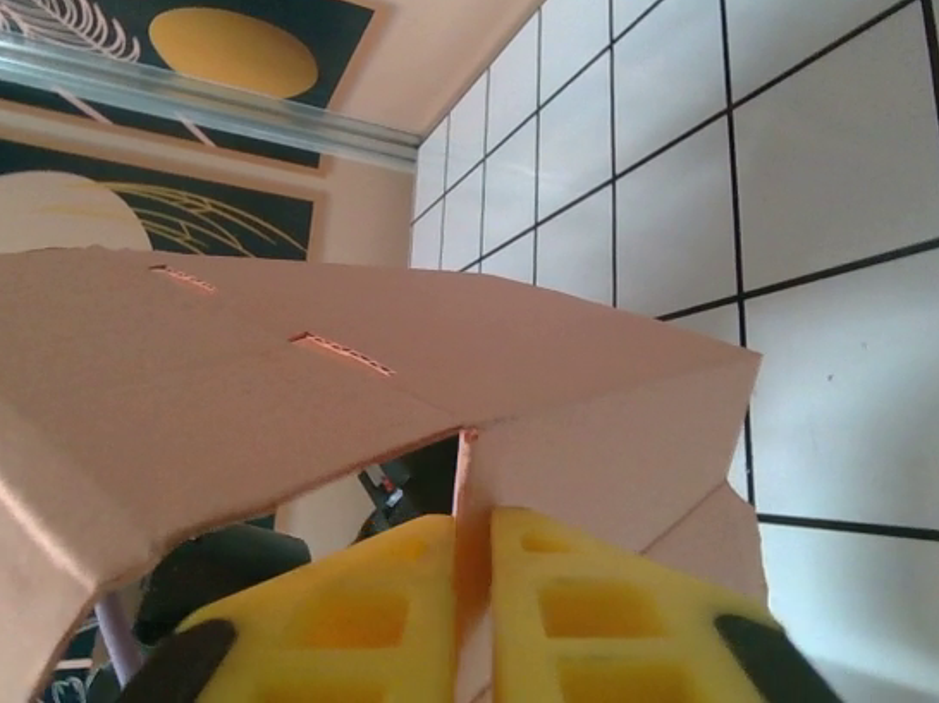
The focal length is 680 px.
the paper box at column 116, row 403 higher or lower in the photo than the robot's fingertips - Higher.
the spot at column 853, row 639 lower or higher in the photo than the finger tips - Lower.
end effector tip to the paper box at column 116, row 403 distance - 1.9 in.
